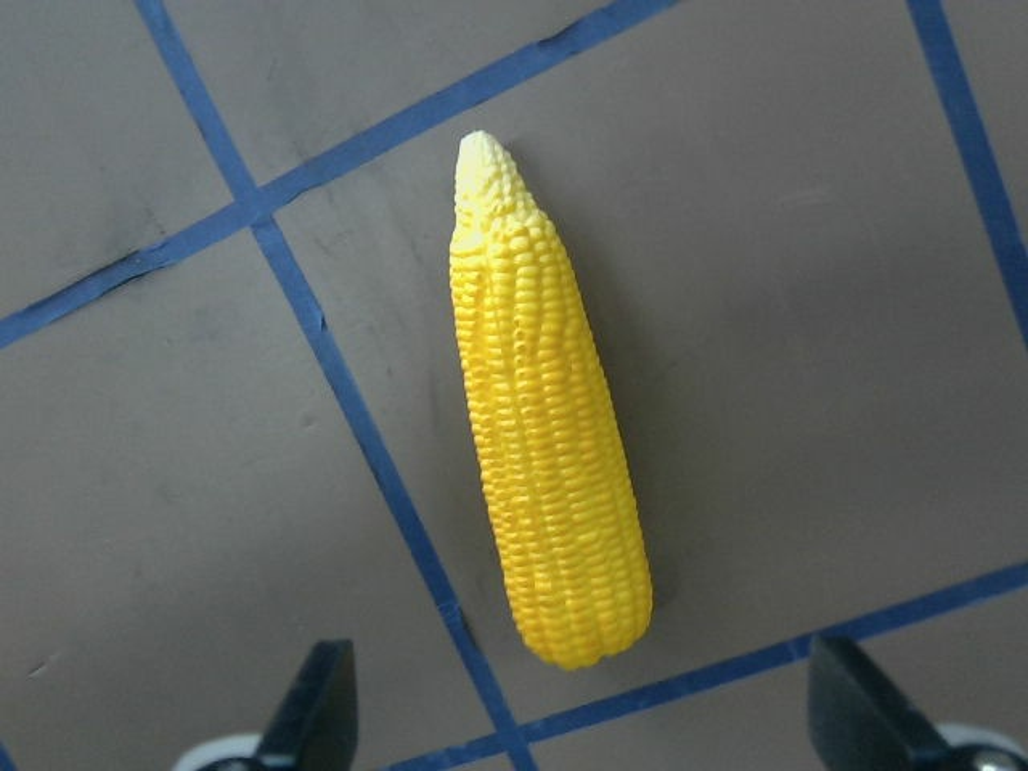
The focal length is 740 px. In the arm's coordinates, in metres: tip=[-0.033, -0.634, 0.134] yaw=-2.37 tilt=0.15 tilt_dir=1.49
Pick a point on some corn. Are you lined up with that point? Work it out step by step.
Corn: at (543, 426)
Spot straight below the gripper: (586, 512)
Error right in the image ≈ -0.014 m
Error up in the image ≈ 0.029 m
Image right, in the arm's axes = (cos(yaw), sin(yaw)) = (cos(-2.37), sin(-2.37)) = (-0.717, -0.697)
Image up, in the arm's axes = (-sin(yaw), cos(yaw)) = (0.697, -0.717)
Move = error right × image right + error up × image up = -0.014 × (-0.717, -0.697) + 0.029 × (0.697, -0.717) = (0.030, -0.011) m
Target = tip + move = (-0.033, -0.634) + (0.030, -0.011) = (-0.003, -0.645) m
Length of the move = √(0.030² + (-0.011)²) = 0.032 m
Lined up (within 0.02 m)? 0.032 ≥ 0.02, so no
